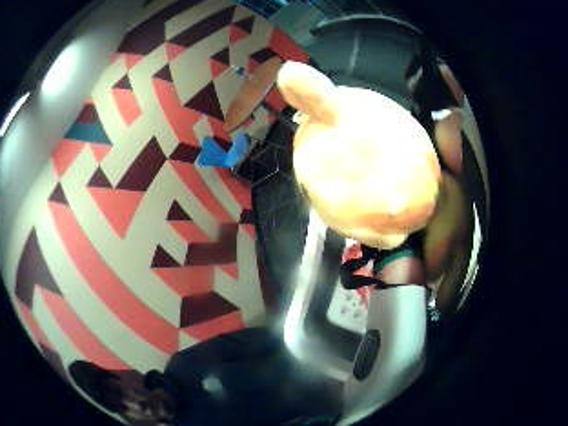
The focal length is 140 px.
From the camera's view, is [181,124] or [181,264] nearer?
[181,264]

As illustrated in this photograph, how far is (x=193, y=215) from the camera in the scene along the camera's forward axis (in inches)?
51.02

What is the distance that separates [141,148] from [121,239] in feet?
3.467

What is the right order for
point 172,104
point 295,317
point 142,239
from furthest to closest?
point 172,104 > point 142,239 > point 295,317

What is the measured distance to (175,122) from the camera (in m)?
1.212

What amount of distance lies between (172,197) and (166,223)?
31.4cm

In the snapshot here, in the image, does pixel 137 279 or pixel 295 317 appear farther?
pixel 137 279

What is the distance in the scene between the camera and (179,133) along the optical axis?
1.293 m

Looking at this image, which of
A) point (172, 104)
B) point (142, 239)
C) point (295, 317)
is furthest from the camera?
point (172, 104)

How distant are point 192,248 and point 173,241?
0.604 ft

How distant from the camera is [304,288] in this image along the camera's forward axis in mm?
200

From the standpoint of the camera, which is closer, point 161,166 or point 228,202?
point 161,166

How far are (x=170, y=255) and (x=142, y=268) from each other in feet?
0.849

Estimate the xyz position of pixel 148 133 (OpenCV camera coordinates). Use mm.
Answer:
(-1508, -924, 968)

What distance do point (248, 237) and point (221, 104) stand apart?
1.961 m

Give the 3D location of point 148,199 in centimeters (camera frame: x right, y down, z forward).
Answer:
(-125.7, -10.9, 92.7)

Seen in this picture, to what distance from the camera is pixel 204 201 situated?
1.493 meters

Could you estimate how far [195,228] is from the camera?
1.244m

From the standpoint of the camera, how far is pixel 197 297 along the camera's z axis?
0.876 m

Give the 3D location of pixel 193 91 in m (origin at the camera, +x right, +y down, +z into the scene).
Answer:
(-1.091, -1.629, 1.195)

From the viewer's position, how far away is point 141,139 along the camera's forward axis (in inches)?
35.66

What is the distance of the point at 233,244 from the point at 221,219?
34.8 centimetres

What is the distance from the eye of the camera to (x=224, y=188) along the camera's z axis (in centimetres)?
184.7
